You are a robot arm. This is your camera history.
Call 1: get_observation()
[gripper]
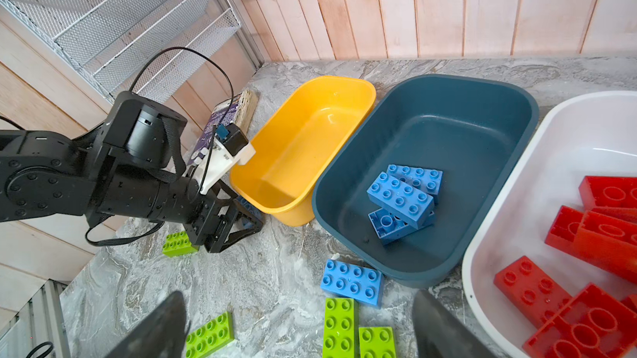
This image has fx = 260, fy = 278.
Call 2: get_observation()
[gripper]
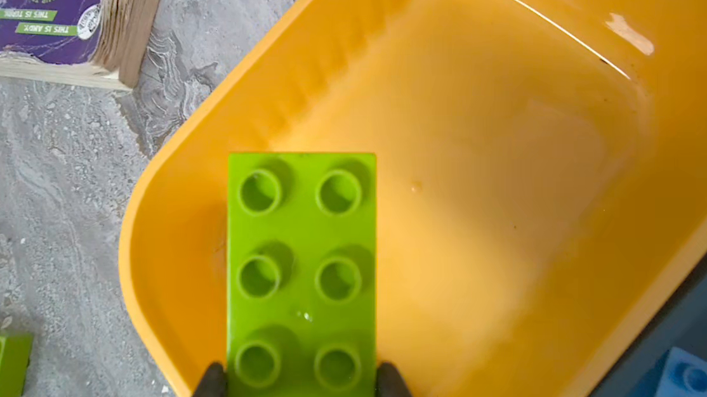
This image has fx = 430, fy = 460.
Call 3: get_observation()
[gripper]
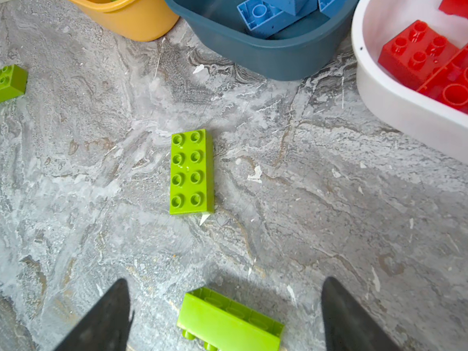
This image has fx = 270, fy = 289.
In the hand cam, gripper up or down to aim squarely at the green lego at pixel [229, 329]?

down

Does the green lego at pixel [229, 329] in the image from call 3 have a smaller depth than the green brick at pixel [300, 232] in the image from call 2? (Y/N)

N

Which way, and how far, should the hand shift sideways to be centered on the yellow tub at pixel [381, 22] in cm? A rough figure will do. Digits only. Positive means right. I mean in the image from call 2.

+5

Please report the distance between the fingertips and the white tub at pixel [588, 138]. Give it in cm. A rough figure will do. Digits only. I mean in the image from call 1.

35

